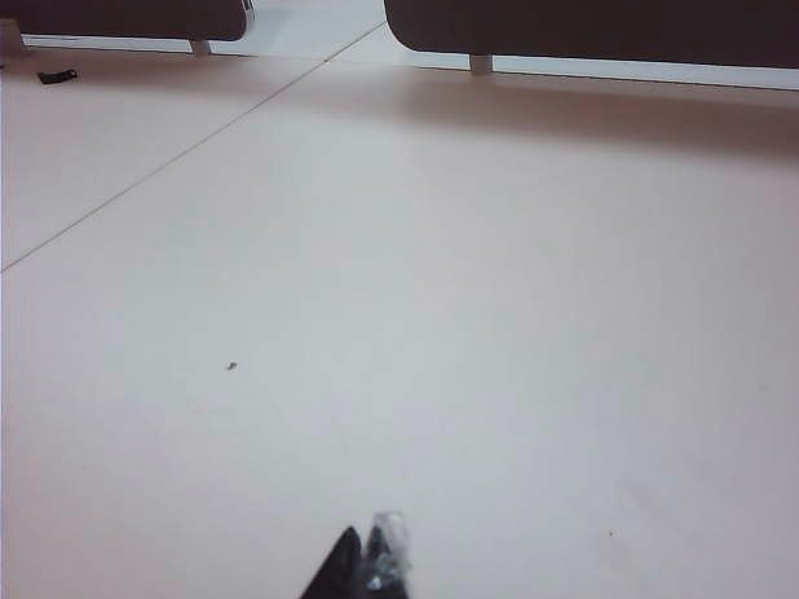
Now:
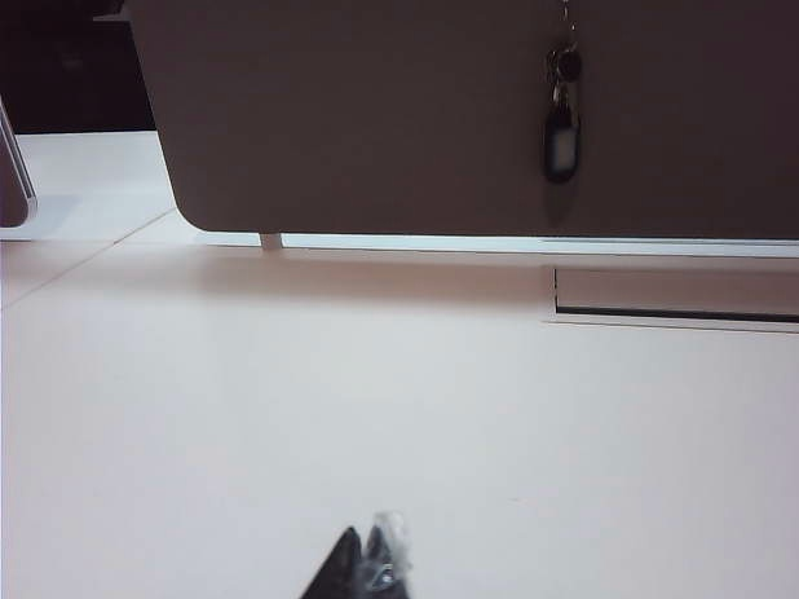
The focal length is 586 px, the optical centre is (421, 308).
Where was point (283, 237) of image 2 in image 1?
[495, 59]
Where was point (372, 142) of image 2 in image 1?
out of view
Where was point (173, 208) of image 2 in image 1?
[383, 22]
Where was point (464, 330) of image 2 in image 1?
[709, 185]
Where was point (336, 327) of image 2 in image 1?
[551, 170]
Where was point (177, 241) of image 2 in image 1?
[385, 61]
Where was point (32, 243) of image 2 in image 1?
[250, 59]
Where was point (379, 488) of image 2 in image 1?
[595, 356]
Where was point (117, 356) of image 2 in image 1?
[329, 181]
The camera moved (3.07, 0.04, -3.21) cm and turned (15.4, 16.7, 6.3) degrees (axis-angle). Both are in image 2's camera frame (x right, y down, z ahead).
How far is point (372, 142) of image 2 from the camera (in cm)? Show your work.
In image 1: out of view, so can't triangulate
Estimated depth: about 59.1 cm
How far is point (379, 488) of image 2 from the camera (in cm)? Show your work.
In image 1: (595, 356)
Lens distortion: small
Corrected for the turn = (595, 356) rotated by (-15.4, -16.7, -6.3) degrees = (436, 506)
Parallax in x = 436 - 379 = 57 px
Pixels from centre = 436 - 421 = 15 px
Depth = (focal length * move right - pixels from centre * move ahead) / parallax = (586 * 3.07 - 15 * (-3.21)) / 57 = (1799.02 - (-48.15)) / 57 = 1847.17 / 57 = 32.4 cm
